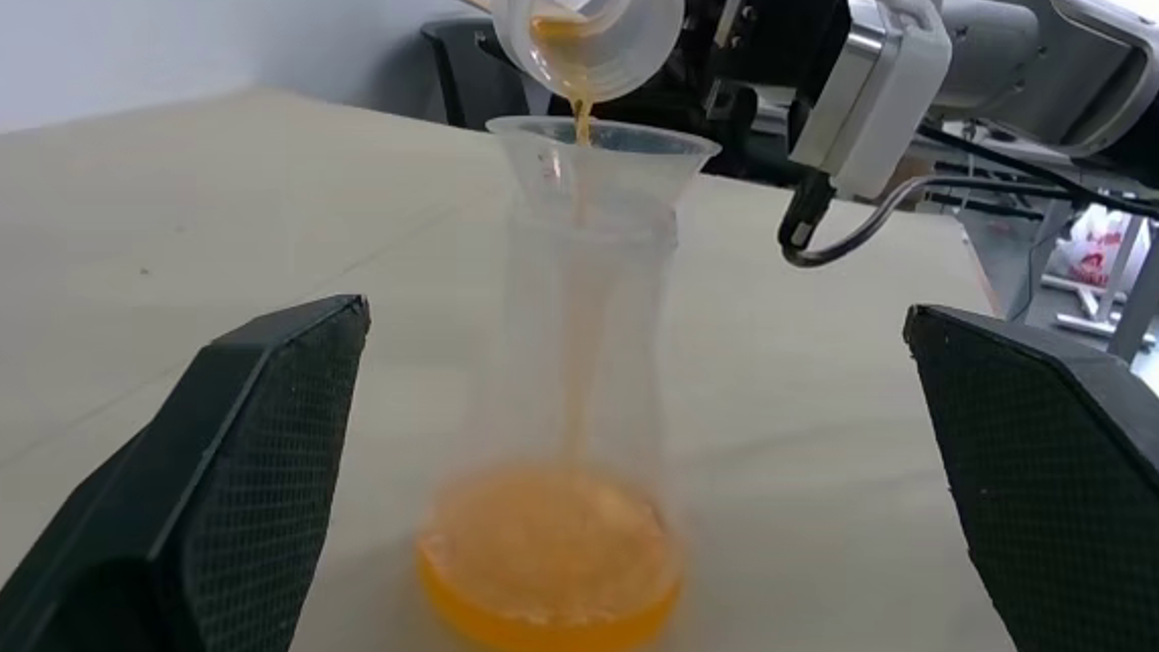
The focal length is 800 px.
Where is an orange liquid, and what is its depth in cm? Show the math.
Pixel: (553, 563)
Edge pixels: (419, 561), (678, 561)
Size in pixels = 678 - 419 = 259 px
Actual size ≈ 8.6 cm
Depth = focal length * actual size / size in pixels = 800 * 8.6 / 259 = 26.6 cm
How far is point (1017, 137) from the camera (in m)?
0.302
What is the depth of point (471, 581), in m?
0.246
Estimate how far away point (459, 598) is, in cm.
24.0
